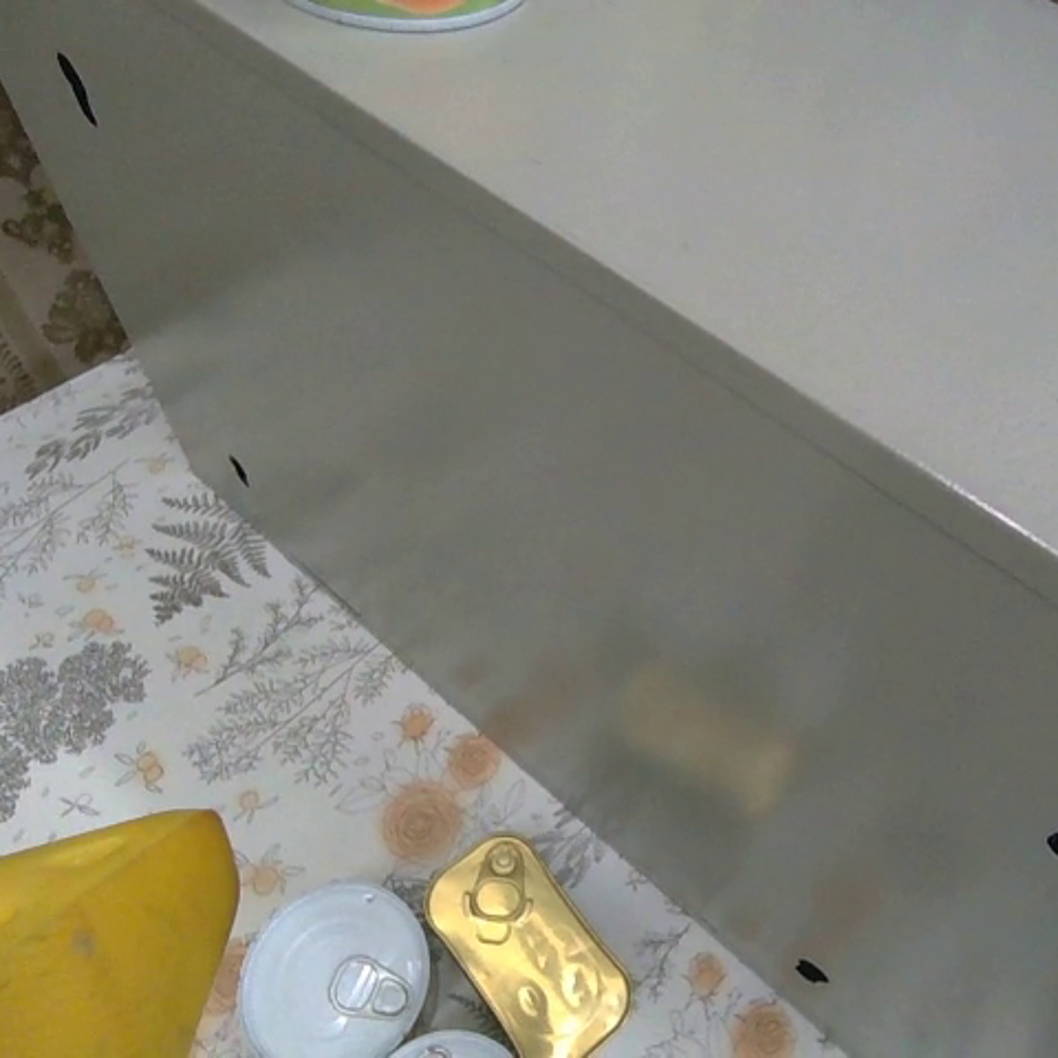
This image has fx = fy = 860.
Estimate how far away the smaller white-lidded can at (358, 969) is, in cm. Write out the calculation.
Physical size ~ 7.4 cm
Edges: (243, 969), (428, 969)
Apparent size = 428 - 243 = 185 px
Distance = focal length * physical size / apparent size = 860 * 7.4 / 185 = 34.4 cm
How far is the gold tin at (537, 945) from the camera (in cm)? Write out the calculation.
Physical size ~ 5.1 cm
Edges: (479, 989), (578, 916)
Apparent size = sqrt((578 - 479)**2 + (989 - 916)**2) = 123 px
Distance = focal length * physical size / apparent size = 860 * 5.1 / 123 = 35.7 cm
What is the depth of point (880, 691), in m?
0.206
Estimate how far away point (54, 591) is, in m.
0.488
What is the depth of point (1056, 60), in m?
0.257
